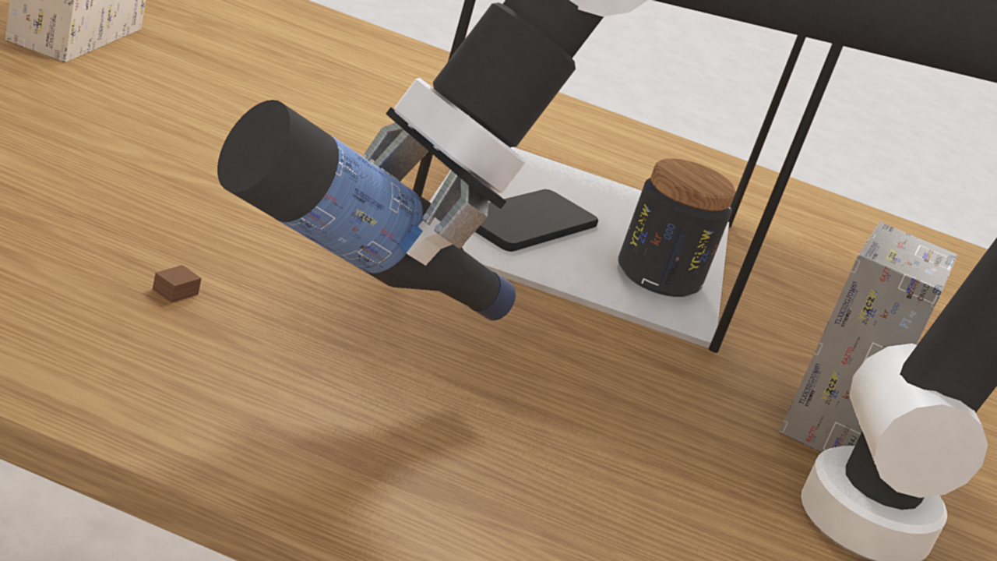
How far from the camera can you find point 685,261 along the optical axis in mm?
1160

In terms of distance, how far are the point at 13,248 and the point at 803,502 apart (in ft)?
1.919

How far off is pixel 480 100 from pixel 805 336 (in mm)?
499

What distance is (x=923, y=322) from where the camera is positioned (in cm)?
96.3

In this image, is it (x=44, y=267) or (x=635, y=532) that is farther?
(x=44, y=267)

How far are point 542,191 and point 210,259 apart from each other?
37.4 centimetres

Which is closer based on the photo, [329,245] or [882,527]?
[329,245]

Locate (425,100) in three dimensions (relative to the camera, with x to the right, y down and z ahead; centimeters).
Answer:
(-4.5, -11.2, 84.5)

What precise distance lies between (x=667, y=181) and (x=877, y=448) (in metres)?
0.341

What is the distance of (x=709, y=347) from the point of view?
3.695 ft

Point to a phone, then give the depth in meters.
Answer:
(533, 220), 1.223 meters

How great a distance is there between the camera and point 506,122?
82.8 centimetres

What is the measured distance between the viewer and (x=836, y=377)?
3.290 ft

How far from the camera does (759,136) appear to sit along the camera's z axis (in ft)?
4.382

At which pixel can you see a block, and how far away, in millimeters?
(177, 284), 956 millimeters

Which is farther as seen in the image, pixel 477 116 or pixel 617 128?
pixel 617 128

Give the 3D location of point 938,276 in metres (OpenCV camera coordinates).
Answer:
(0.315, -0.003, 0.973)

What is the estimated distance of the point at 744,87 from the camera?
437.4 cm

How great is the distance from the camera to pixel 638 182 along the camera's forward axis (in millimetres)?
1418
